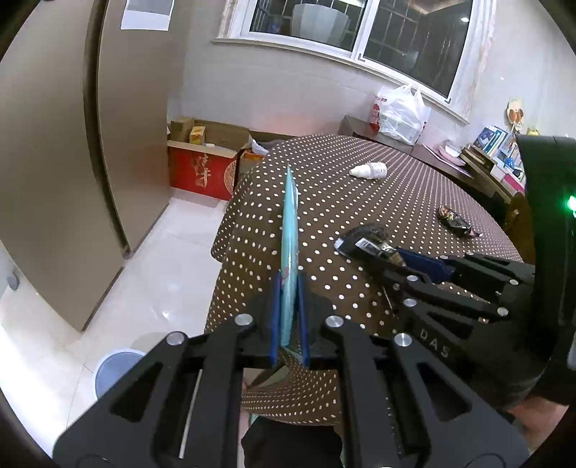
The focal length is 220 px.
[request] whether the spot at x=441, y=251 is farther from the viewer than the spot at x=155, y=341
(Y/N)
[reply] N
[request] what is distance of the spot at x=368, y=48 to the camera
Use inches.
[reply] About 35.7 inches
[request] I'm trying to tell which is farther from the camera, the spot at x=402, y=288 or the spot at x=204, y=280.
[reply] The spot at x=204, y=280
